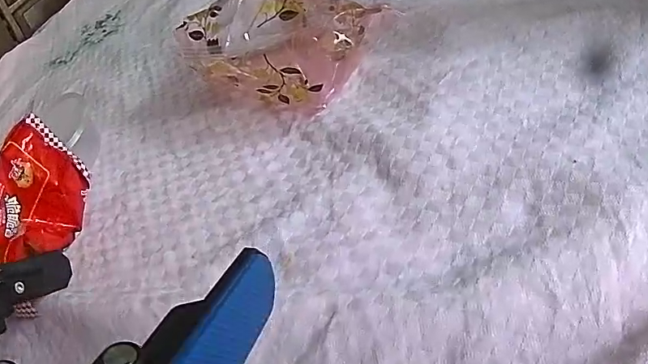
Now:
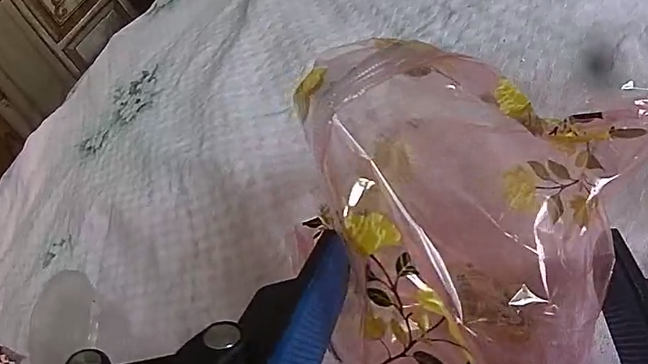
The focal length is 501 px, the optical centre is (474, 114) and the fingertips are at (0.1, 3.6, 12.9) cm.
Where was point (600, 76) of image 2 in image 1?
out of view
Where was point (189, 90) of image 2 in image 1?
[148, 23]
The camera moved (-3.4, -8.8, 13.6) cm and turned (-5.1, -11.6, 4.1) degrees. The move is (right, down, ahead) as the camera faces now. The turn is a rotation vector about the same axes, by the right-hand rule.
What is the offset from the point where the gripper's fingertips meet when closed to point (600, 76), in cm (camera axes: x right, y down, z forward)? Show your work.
Same point in image 1: out of view, so can't triangulate
Depth ≈ 18.0 cm
Right of the camera ≈ 4.7 cm
Down from the camera ≈ -1.4 cm
Offset = (right, down, depth) - fingertips = (4.7, -1.4, 18.0) - (0.1, 3.6, 12.9) = (4.6, -5.0, 5.1) cm
Between the fingers? no
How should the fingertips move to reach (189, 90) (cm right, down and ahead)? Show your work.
Same point in image 1: (148, 23)
Lens distortion: too large to triangulate
Depth ≈ 30.0 cm
Right of the camera ≈ -19.3 cm
Down from the camera ≈ -1.6 cm
Offset = (right, down, depth) - fingertips = (-19.3, -1.6, 30.0) - (0.1, 3.6, 12.9) = (-19.4, -5.2, 17.1) cm
Between the fingers? no
